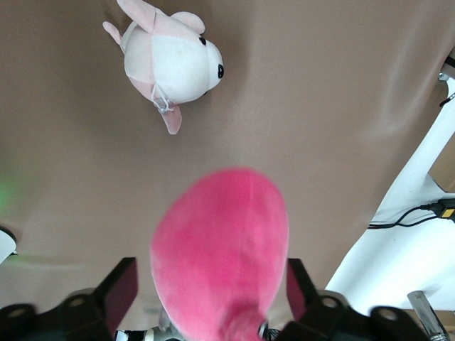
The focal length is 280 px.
I want to know the distance between the gripper fingertips and the pink toy at (218, 246). Tell me briefly. -> 2.2 centimetres, roughly.
